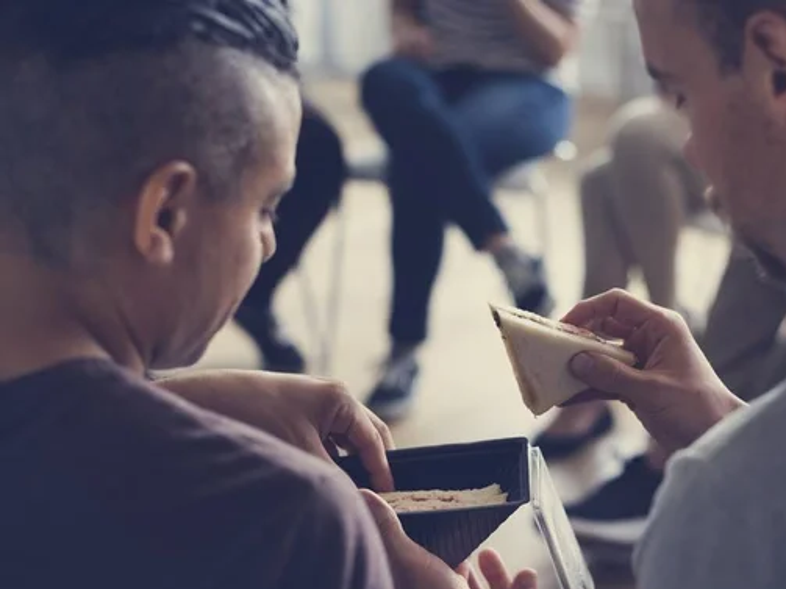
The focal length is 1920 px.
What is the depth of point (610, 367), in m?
1.500
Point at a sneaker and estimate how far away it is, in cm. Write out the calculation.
Pixel: (618, 506)
Edge pixels: (582, 539), (658, 471)
Span in pixels = √((658 − 582)² + (539 − 471)²) = 102 px
Physical span ≈ 13.1 cm
Depth = focal length × physical span ÷ span in pixels = 1920 × 13.1 ÷ 102 = 246.6 cm
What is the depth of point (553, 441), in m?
2.762
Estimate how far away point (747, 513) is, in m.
1.048
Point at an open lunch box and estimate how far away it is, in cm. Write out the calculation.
Pixel: (491, 517)
Edge pixels: (341, 458), (594, 586)
Span in pixels = √((594 − 341)² + (586 − 458)²) = 284 px
Physical span ≈ 21.1 cm
Depth = focal length × physical span ÷ span in pixels = 1920 × 21.1 ÷ 284 = 142.6 cm
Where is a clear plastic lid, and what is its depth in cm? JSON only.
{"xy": [563, 550], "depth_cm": 142.2}
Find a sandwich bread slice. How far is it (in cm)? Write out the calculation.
Pixel: (549, 355)
Edge pixels: (496, 324), (633, 364)
Span in pixels = √((633 − 496)² + (364 − 324)²) = 143 px
Physical span ≈ 11.2 cm
Depth = focal length × physical span ÷ span in pixels = 1920 × 11.2 ÷ 143 = 150.4 cm
